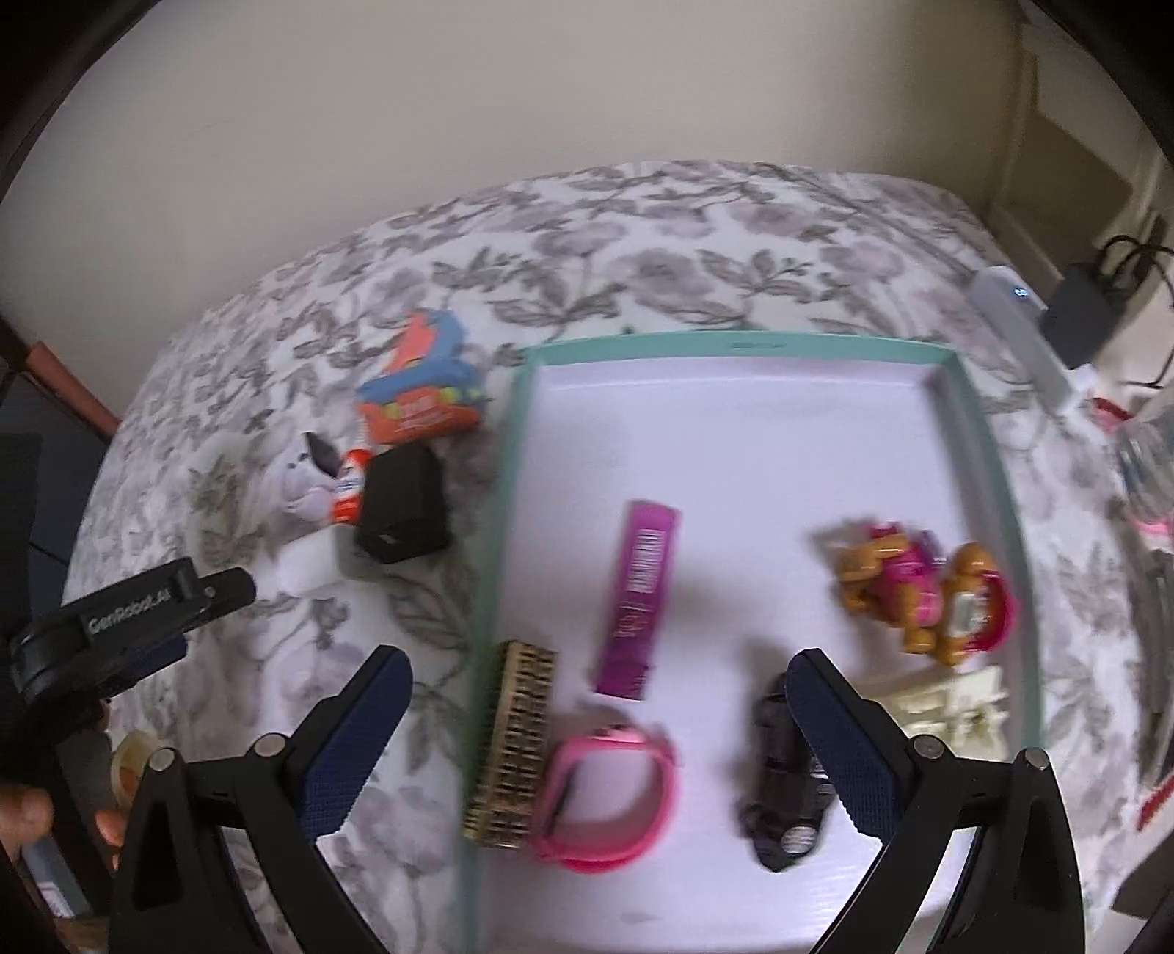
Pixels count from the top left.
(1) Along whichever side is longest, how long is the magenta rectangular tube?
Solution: The actual length of the magenta rectangular tube is close to 8.1 cm.
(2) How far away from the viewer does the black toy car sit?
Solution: The black toy car appears at a camera distance of 12.6 cm.
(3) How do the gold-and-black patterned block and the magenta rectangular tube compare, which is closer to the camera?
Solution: Looking at the gold-and-black patterned block and the magenta rectangular tube, the camera sits closer to the gold-and-black patterned block.
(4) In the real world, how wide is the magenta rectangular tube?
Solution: The real width of the magenta rectangular tube is roughly 2.1 cm.
